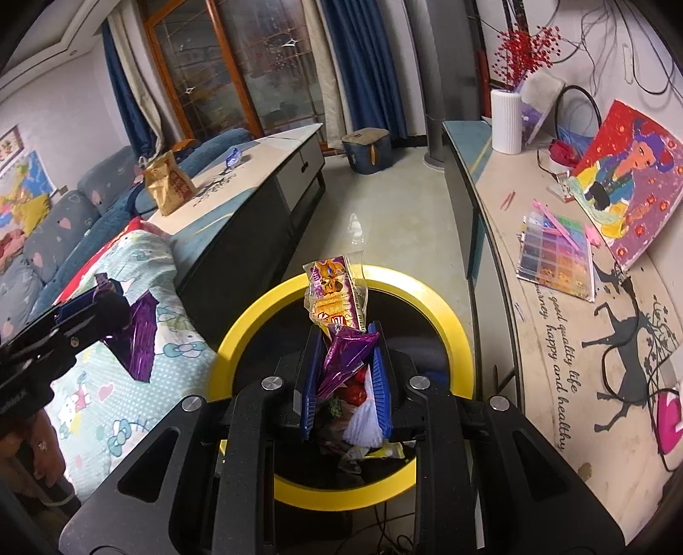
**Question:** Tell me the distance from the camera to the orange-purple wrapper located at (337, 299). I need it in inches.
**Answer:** The z-distance from the camera to the orange-purple wrapper located at (337, 299) is 5 in.

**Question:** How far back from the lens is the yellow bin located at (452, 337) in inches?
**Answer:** The yellow bin located at (452, 337) is at a depth of 9 in.

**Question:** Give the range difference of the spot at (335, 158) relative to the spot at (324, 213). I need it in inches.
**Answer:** From the camera, the spot at (335, 158) is more distant than the spot at (324, 213) by 21 in.

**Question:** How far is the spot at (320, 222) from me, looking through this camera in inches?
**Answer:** In this image, the depth of the spot at (320, 222) is roughly 54 in.

